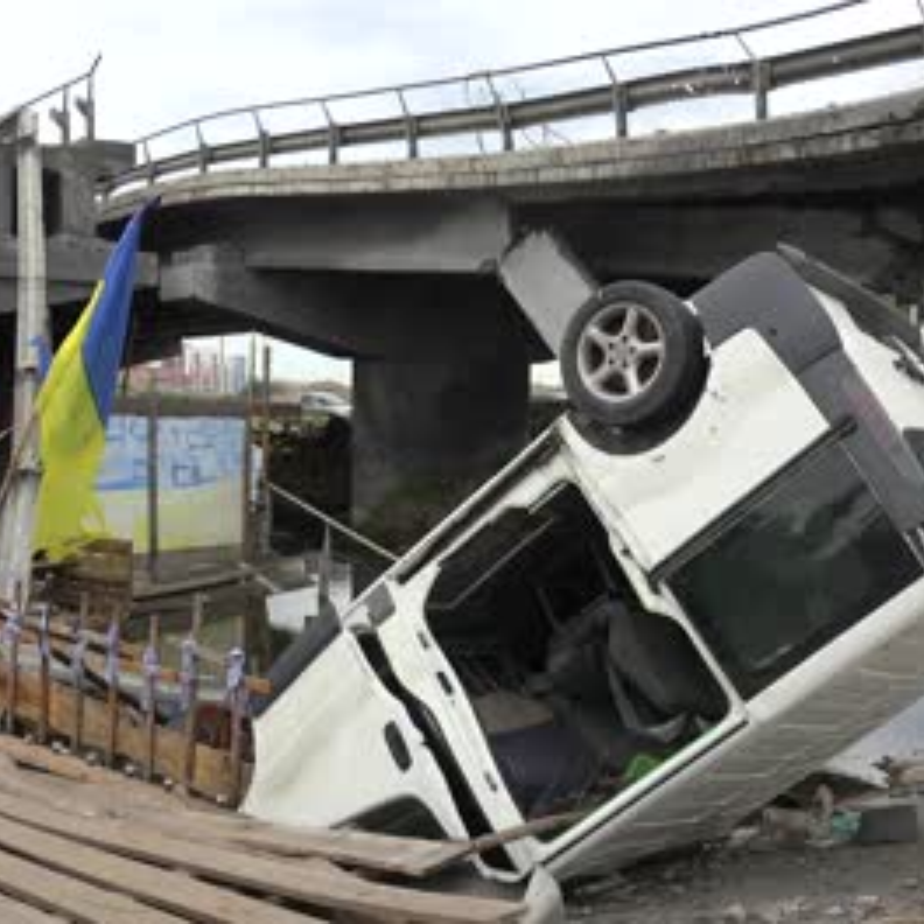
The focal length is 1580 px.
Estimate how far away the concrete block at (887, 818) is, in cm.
761.3
